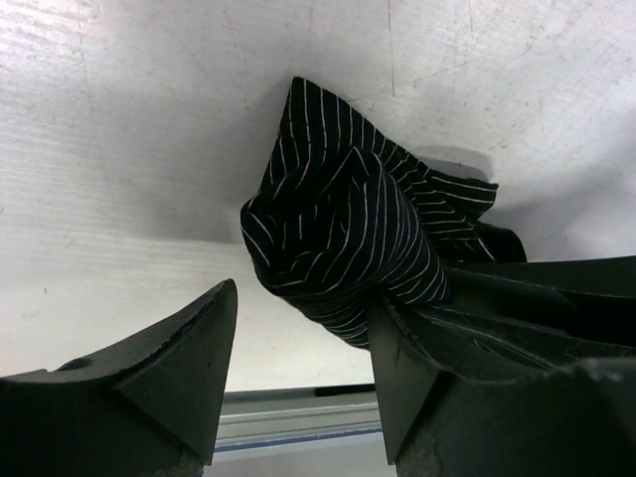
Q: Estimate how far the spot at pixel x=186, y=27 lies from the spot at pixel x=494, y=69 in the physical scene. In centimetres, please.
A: 10.4 centimeters
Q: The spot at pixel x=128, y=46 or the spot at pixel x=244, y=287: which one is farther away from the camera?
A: The spot at pixel x=244, y=287
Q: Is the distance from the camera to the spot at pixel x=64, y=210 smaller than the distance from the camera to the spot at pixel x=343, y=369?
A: Yep
